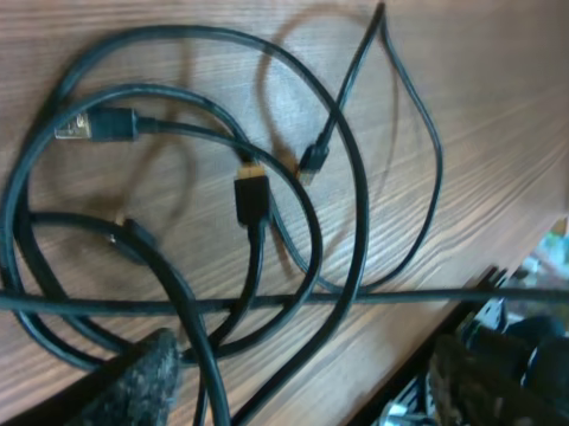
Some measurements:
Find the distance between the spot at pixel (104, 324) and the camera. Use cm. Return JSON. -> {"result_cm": 19.4}
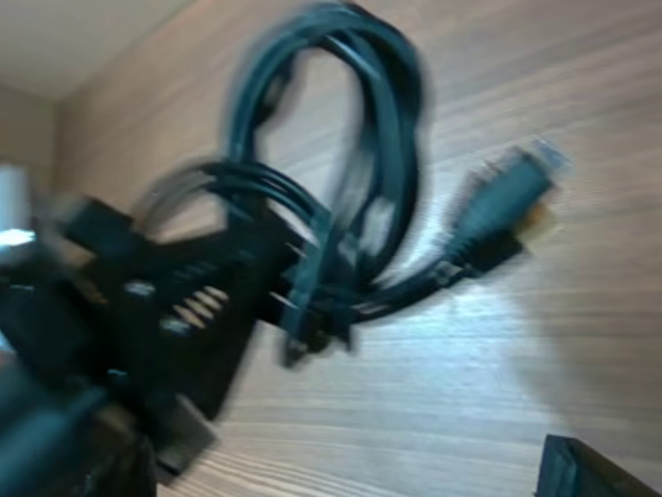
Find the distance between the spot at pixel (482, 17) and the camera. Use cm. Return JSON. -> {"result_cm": 37.7}
